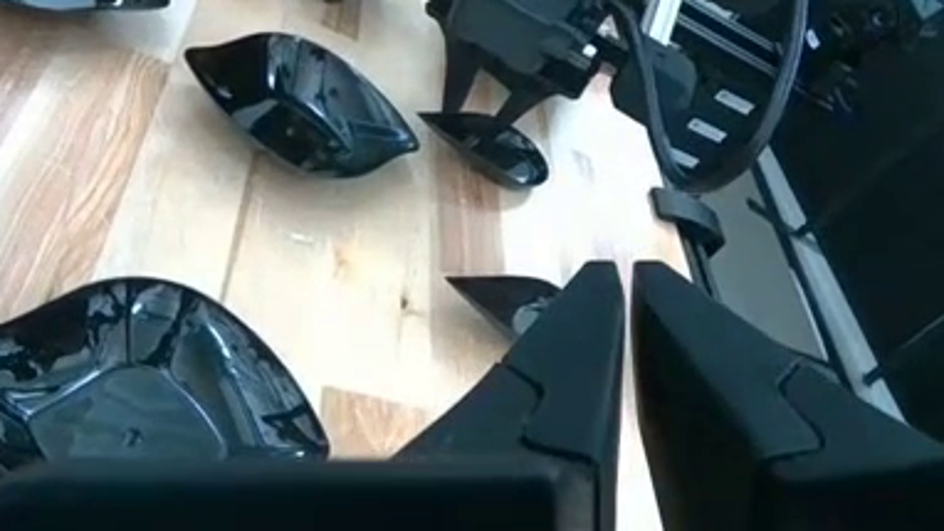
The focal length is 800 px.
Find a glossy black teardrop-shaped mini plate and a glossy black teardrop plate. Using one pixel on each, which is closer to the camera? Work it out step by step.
Glossy black teardrop-shaped mini plate: pixel (124, 374), depth ~ 24.5 cm
Glossy black teardrop plate: pixel (300, 102), depth ~ 36.6 cm
Depths: 24.5 < 36.6
Closer to the camera: glossy black teardrop-shaped mini plate
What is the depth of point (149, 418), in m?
0.243
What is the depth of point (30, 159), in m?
0.299
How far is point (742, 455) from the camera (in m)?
0.062
